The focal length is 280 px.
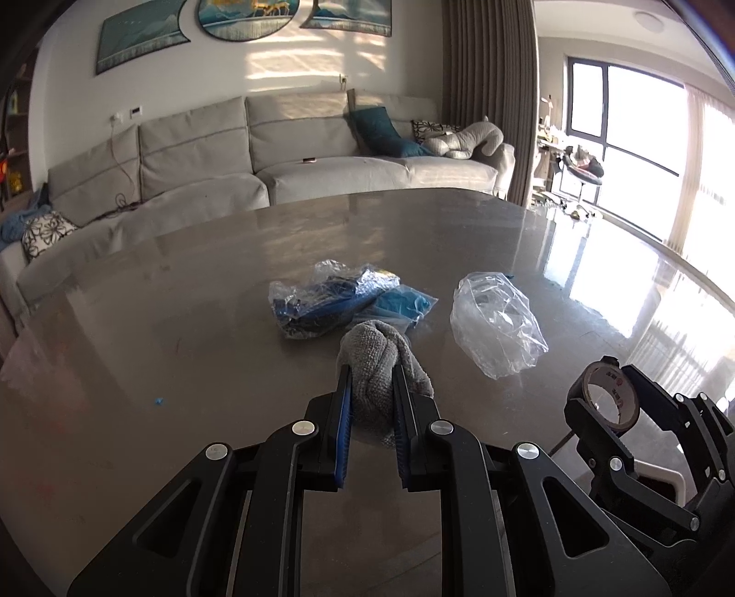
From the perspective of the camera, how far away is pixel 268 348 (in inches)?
9.33

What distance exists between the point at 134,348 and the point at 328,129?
181.7cm

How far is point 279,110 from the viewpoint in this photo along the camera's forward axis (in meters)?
1.422

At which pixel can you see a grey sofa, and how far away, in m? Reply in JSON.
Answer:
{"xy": [284, 155], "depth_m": 1.498}

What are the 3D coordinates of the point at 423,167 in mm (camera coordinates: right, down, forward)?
(299, -769, 1397)

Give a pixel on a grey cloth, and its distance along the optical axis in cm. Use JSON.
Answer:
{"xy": [373, 354], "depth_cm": 11.0}

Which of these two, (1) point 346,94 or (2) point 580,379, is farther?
(1) point 346,94

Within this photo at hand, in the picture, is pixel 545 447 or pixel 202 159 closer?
pixel 545 447

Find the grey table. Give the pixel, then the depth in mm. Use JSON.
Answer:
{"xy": [183, 299], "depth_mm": 300}

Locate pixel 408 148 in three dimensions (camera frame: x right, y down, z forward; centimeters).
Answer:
(23.8, -96.4, 150.4)

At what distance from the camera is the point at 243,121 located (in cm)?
134.9

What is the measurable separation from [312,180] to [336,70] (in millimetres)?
1309

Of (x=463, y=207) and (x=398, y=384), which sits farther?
(x=463, y=207)

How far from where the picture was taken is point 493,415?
0.179 metres

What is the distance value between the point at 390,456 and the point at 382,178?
1358 mm

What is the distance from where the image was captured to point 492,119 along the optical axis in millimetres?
1743

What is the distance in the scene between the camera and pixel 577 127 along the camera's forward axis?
91.43 inches

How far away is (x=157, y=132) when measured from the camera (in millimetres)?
1103

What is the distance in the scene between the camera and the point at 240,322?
0.265m

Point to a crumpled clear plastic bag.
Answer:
[499, 322]

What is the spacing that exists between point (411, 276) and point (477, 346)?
0.503 ft
